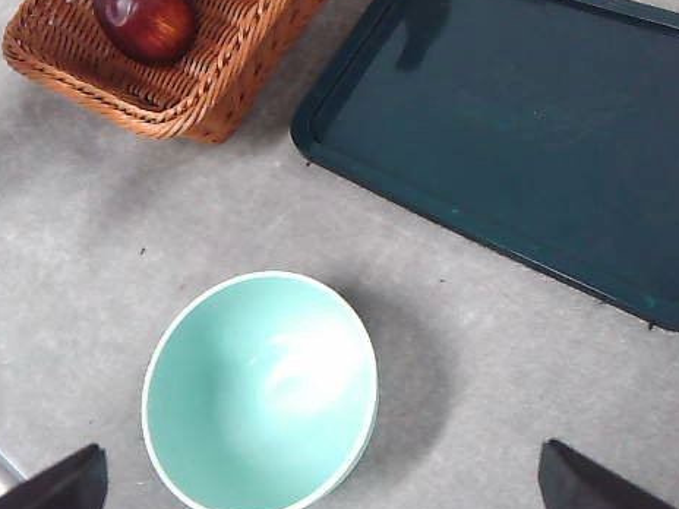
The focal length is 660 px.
1. Splitting the photo down the middle, which half would be safe to throw away if the part of the dark teal tray at pixel column 590, row 132 is needed, right or left?
A: right
B: left
B: left
2. Which side edge of the image, left or right, would the dark teal tray at pixel column 590, row 132 reach if pushed sideways along the longest route out?
A: left
B: right
A: left
